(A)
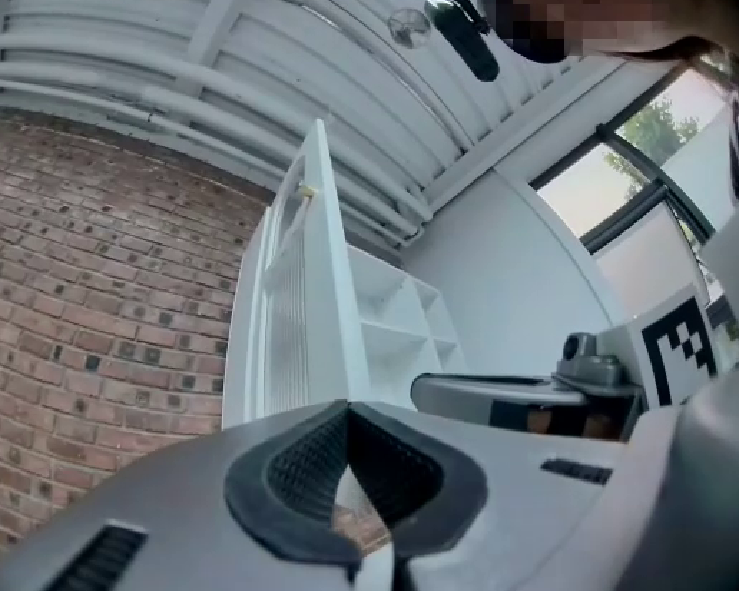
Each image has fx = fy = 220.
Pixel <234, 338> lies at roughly 48.0cm from the camera.
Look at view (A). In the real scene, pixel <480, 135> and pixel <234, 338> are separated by 212.6cm, point to point.
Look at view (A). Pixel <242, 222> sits 89.1cm from the camera.
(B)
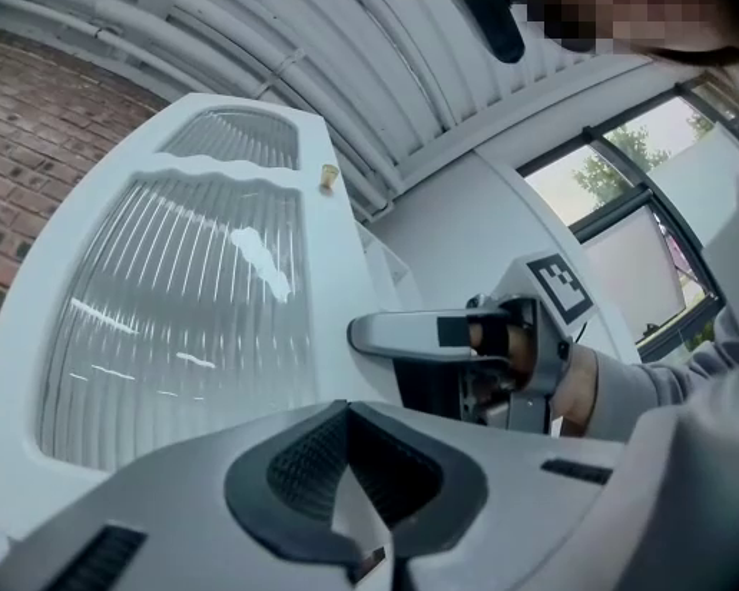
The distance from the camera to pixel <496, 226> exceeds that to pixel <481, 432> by 112.0cm.
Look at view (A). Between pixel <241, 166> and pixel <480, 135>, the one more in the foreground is pixel <241, 166>.
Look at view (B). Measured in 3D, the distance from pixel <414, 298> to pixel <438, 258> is 51.5cm.
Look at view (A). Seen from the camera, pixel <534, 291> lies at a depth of 114.9cm.
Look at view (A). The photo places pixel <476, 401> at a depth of 8.6cm.
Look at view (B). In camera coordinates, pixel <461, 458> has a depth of 5.6cm.
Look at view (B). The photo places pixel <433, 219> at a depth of 145.4cm.
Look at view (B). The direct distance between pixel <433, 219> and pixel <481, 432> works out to 155.6cm.
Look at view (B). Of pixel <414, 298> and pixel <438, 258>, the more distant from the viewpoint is pixel <438, 258>.
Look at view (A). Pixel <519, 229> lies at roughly 129.1cm from the camera.
